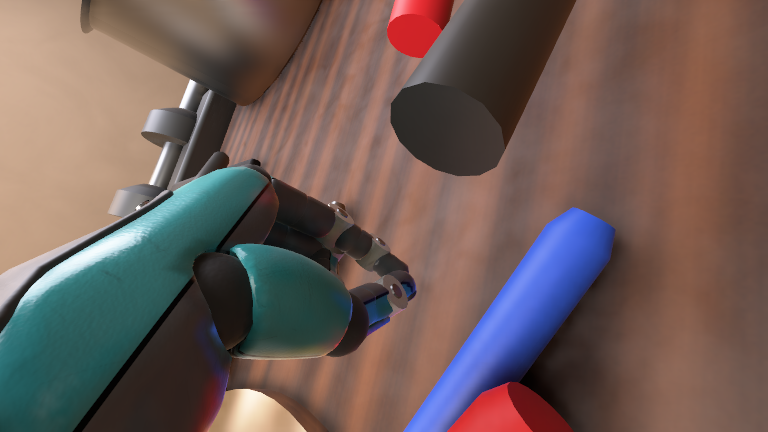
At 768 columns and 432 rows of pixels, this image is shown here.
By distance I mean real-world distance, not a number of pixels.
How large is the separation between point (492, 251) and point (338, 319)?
0.115 metres

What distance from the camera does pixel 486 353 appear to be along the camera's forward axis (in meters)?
0.126

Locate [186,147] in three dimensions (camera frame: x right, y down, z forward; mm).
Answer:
(-365, -126, 629)

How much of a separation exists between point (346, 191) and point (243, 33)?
0.326 m

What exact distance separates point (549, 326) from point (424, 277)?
0.078 m

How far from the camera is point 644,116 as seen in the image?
0.135 meters

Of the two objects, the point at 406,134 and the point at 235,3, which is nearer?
the point at 406,134

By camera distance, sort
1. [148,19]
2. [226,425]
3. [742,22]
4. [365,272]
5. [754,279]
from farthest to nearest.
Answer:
1. [148,19]
2. [226,425]
3. [365,272]
4. [742,22]
5. [754,279]

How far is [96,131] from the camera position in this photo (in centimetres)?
172.0

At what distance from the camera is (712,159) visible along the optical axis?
116 millimetres

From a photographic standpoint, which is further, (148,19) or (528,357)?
(148,19)

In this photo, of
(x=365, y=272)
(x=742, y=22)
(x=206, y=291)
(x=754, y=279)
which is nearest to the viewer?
(x=206, y=291)

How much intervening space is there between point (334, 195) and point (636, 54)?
21.4cm

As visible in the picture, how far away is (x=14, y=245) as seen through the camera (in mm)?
1535

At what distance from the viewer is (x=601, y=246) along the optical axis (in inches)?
4.57

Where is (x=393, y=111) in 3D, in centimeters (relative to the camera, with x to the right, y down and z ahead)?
(0.2, -1.9, 6.2)

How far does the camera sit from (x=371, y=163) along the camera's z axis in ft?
0.865

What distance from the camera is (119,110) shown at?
1781 mm

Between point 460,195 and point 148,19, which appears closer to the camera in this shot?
point 460,195

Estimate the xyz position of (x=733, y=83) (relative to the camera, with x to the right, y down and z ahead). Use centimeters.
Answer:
(12.1, -4.6, 11.8)

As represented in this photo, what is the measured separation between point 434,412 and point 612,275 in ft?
0.280

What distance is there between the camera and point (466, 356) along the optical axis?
13.2 centimetres

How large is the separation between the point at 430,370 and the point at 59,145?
86.22 inches
